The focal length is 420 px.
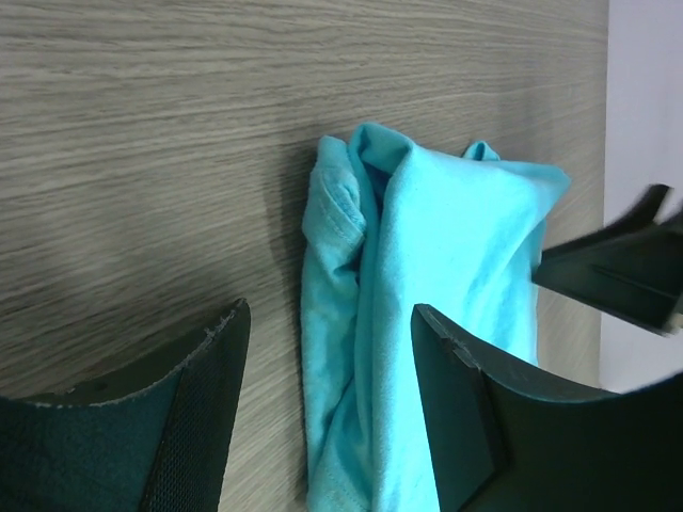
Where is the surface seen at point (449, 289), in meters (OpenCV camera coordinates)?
(0.052, 0.015, 0.205)

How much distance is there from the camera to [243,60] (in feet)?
0.481

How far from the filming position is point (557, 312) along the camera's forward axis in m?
0.459

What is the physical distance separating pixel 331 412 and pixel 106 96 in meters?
0.144

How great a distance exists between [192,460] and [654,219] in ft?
1.187

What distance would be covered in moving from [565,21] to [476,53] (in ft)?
0.687

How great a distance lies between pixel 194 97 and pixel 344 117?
72mm

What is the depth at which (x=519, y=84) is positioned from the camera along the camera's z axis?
332 mm

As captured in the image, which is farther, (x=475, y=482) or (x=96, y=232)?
(x=96, y=232)

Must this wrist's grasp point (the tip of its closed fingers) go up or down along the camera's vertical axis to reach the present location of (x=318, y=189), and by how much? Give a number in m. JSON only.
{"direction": "up", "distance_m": 0.044}

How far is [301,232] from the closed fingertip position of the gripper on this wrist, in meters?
0.039

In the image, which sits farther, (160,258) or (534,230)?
(534,230)

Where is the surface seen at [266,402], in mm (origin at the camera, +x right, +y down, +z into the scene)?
(-30, 57, 165)

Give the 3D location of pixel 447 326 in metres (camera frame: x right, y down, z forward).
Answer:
(0.029, 0.019, 0.115)

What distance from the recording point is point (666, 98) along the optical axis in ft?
1.785

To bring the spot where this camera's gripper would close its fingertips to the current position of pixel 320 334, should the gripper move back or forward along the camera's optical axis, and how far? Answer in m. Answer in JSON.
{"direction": "forward", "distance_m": 0.021}

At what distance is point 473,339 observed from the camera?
0.104 metres

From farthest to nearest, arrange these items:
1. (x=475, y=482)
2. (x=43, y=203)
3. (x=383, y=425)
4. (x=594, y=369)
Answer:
(x=594, y=369) → (x=383, y=425) → (x=43, y=203) → (x=475, y=482)

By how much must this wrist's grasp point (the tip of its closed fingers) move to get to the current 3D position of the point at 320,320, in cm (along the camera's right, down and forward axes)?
(-0.5, 0.7, 2.0)

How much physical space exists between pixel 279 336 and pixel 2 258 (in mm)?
93

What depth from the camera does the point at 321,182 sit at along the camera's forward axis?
6.02 inches

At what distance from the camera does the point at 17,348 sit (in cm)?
10.4

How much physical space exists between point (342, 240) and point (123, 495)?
0.108 metres

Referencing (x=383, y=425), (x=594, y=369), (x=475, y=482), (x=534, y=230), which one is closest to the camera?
(x=475, y=482)

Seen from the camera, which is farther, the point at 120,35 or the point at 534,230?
the point at 534,230

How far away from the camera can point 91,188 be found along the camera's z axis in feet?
0.374

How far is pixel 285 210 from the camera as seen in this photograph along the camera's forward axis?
0.165m
